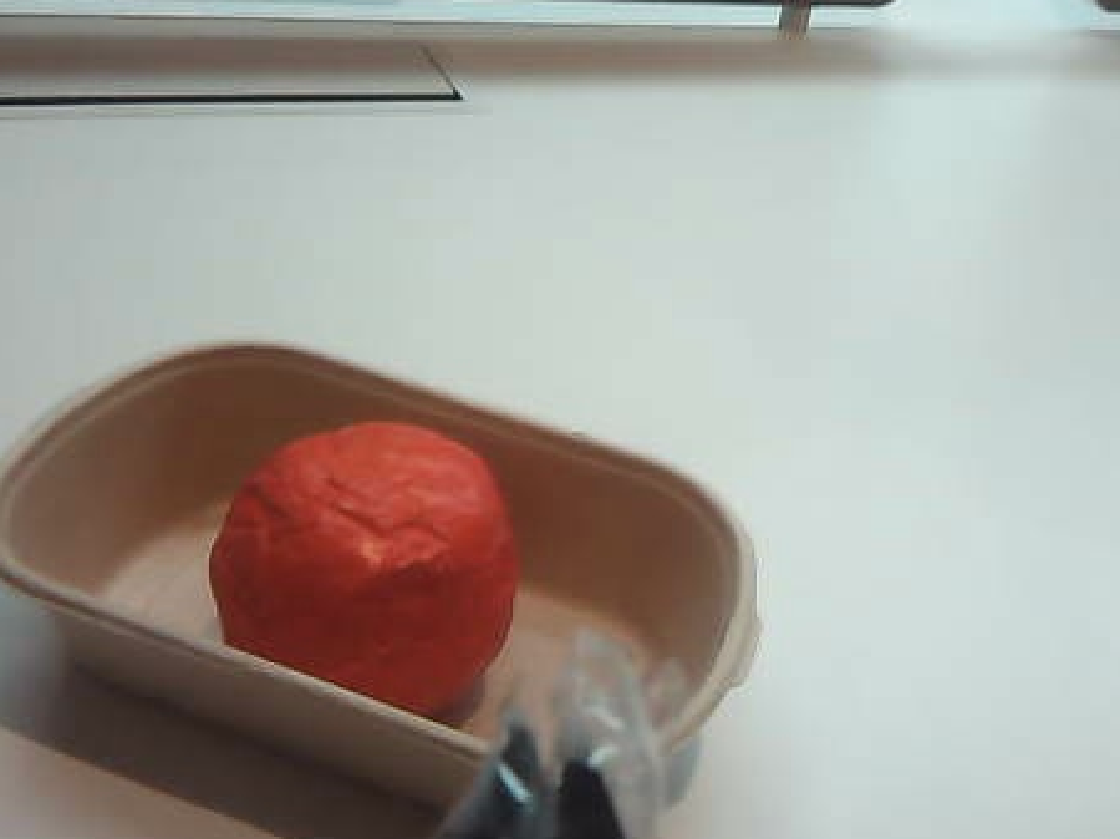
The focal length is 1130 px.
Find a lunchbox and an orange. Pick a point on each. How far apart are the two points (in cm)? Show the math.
Lunchbox: at (23, 543), depth ≈ 27.6 cm
Orange: at (364, 563), depth ≈ 25.1 cm
Offset across the image ≈ 8.9 cm
Depth offset = 27.6 - 25.1 = 2.5 cm
Straight-line distance = sqrt(offset across the image^2 + depth offset^2) = sqrt(8.9^2 + 2.5^2) = 9.2 cm
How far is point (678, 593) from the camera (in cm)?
31.2
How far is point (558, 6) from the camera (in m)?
0.834
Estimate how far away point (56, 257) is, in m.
0.459
